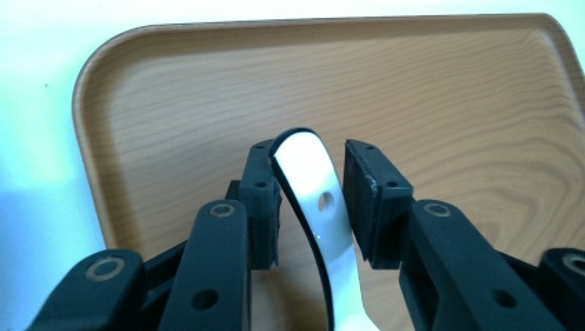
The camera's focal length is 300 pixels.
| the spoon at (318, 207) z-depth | 9cm. |
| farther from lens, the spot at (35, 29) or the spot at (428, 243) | The spot at (35, 29). |
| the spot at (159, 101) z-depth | 12cm. |
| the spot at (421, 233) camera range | 7cm. |
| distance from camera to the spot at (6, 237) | 9cm. |
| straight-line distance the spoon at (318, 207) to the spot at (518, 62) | 25cm. |
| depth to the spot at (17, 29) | 11cm. |
